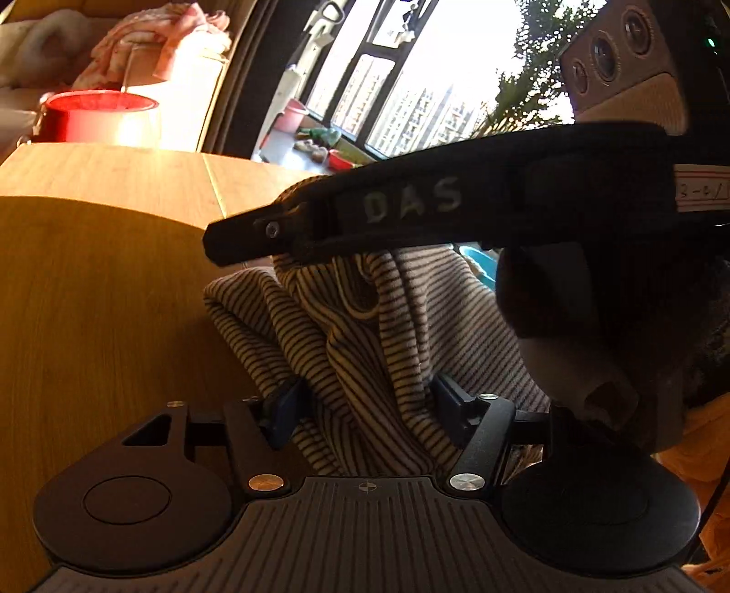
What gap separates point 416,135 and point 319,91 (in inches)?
64.96

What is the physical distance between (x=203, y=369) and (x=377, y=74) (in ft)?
11.05

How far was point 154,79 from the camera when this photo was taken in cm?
52.4

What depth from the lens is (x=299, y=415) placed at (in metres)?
0.12

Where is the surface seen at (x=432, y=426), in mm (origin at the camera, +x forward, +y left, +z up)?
(124, -26, -48)

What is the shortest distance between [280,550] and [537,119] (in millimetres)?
2110

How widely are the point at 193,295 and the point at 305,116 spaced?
379.9cm

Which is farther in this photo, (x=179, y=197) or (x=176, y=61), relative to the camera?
(x=176, y=61)

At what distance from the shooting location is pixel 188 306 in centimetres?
19.0

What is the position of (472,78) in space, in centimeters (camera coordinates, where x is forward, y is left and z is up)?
(205.3, -79.0, 165.1)

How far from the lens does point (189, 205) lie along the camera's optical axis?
0.28 metres

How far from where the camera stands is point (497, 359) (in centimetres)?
16.1

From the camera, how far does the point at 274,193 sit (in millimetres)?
380

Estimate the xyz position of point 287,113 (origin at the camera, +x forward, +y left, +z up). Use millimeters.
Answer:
(3060, 800, 1926)

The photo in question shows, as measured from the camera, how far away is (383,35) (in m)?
2.56

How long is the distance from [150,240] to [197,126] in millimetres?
653

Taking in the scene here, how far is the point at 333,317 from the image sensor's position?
0.14 meters

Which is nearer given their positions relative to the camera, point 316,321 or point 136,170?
point 316,321

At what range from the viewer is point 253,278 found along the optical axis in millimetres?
164

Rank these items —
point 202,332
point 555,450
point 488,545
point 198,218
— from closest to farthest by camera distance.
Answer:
point 488,545, point 555,450, point 202,332, point 198,218

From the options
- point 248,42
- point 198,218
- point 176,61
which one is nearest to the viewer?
point 198,218

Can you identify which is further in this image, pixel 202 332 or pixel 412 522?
pixel 202 332
